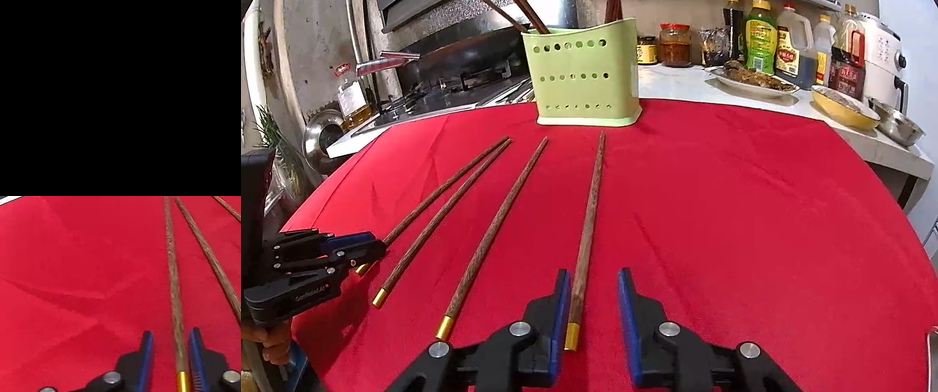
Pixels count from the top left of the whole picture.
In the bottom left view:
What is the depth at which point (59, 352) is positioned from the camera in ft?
0.47

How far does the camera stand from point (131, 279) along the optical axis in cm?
17.2

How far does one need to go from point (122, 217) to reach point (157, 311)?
0.14m

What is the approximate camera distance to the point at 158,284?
16.3cm

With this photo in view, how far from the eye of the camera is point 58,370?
0.13 m

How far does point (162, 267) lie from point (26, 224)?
224 millimetres

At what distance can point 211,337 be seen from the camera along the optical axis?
4.94 inches

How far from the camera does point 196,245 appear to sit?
0.607ft

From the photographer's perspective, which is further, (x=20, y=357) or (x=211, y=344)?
(x=20, y=357)

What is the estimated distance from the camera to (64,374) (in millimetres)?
130

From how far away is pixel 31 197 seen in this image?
367 mm

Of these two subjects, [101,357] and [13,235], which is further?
[13,235]

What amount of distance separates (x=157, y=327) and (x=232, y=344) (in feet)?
0.17

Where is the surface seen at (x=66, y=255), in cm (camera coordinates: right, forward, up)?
(-5.7, 21.1, 3.8)

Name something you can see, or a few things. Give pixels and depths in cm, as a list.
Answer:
- red cloth (39, 278): 19.7 cm

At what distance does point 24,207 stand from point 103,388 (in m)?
0.37

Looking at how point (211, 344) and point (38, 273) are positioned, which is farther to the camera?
point (38, 273)

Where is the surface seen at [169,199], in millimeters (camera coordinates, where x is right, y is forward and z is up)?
(60, 253, 123)
